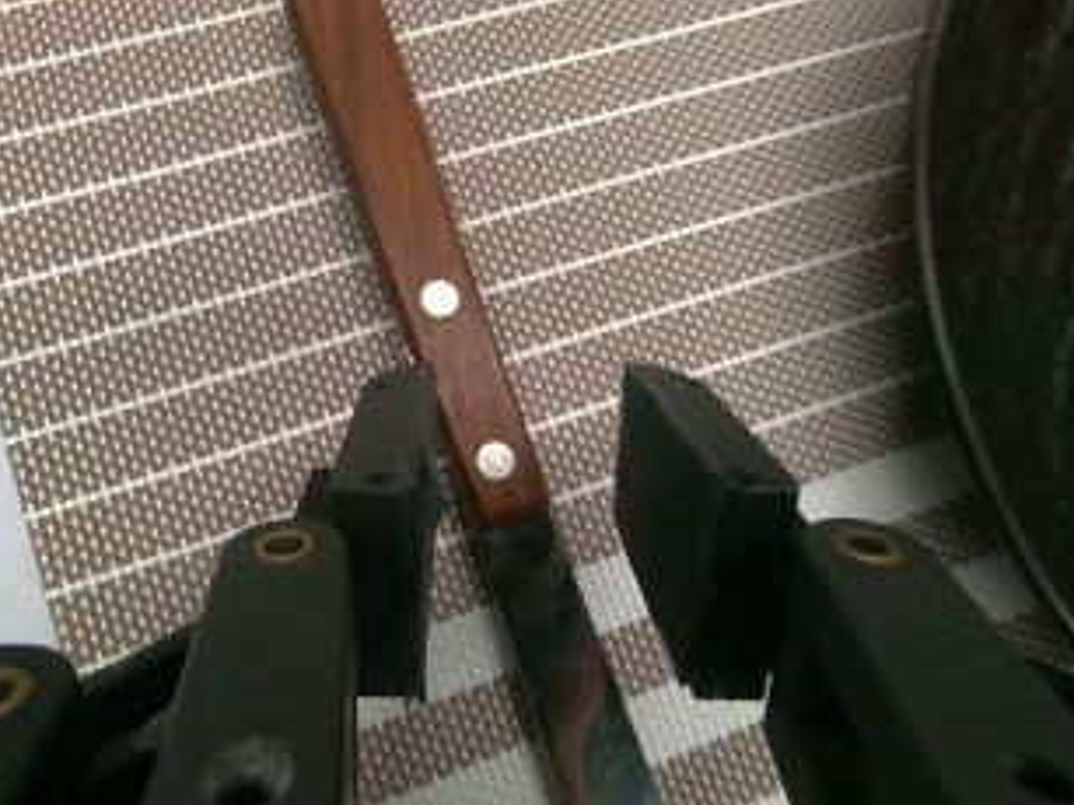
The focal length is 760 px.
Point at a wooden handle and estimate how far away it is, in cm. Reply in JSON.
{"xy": [421, 271], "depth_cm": 12.3}
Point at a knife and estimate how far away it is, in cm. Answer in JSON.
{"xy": [589, 740], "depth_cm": 10.8}
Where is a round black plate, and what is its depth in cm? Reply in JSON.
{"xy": [1054, 110], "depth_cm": 13.2}
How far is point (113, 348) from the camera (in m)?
0.127
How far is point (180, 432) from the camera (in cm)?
12.5
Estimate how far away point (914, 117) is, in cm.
11.9
